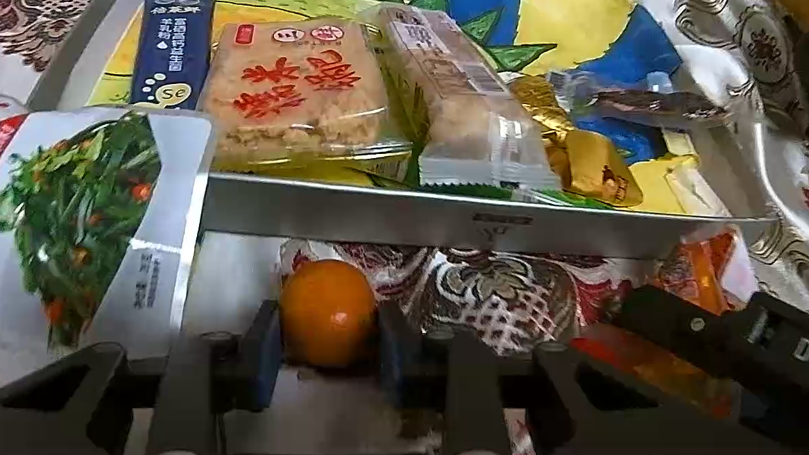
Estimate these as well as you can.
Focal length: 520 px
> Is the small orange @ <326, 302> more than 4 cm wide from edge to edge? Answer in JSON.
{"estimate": false}
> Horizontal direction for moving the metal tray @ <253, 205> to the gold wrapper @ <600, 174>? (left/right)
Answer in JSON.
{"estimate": "right"}
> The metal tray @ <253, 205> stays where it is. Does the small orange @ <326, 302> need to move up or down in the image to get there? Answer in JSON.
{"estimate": "up"}
